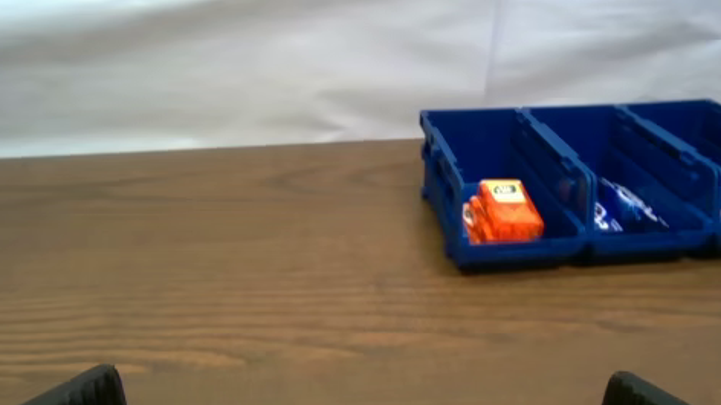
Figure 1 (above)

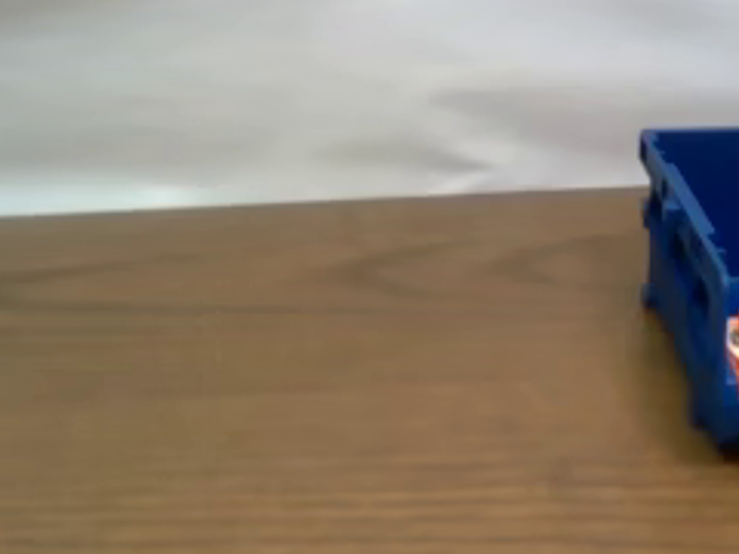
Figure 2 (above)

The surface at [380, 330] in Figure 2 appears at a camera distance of 48.1 cm.
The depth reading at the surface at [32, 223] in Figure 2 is 61.9 cm.
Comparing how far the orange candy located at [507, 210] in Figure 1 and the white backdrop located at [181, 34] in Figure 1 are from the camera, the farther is the white backdrop.
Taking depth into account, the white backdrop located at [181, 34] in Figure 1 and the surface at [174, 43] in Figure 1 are 1.2 cm apart.
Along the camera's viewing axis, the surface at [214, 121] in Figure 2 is 59.3 cm out.
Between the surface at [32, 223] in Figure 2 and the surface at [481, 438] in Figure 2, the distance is 34.0 cm.
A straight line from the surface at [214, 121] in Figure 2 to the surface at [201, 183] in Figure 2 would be 3.9 cm long.
